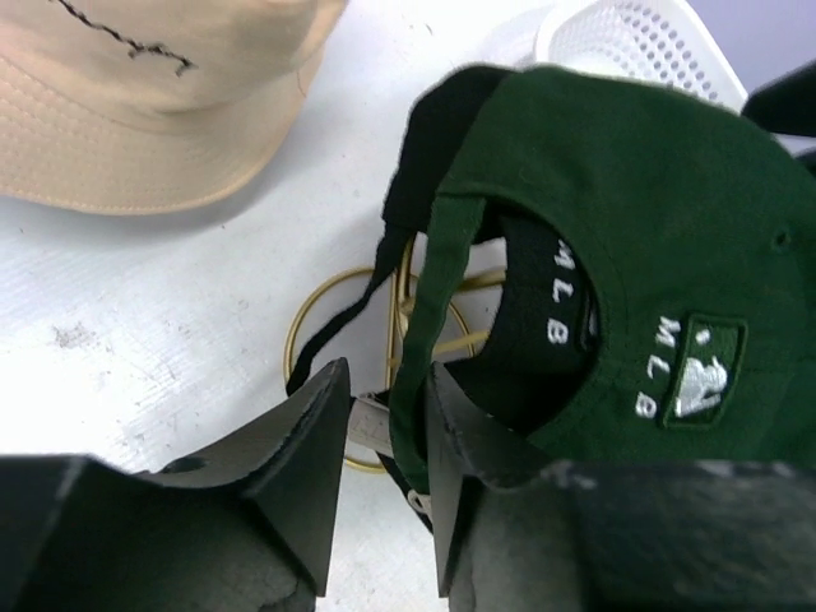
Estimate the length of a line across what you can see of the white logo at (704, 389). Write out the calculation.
Physical span: about 1.1 cm
Edge pixels: (681, 383), (719, 393)
Apparent span = sqrt((719 - 681)^2 + (393 - 383)^2) = 39 px
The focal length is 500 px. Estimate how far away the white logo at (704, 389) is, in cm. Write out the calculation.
Distance from the camera = focal length * physical span / apparent span = 500 * 1.1 / 39 = 14.1 cm
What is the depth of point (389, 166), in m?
0.388
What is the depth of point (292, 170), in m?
0.353
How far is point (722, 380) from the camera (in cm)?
13.2
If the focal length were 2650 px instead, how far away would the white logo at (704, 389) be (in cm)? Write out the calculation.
Distance from the camera = focal length * physical span / apparent span = 2650 * 1.1 / 39 = 74.7 cm
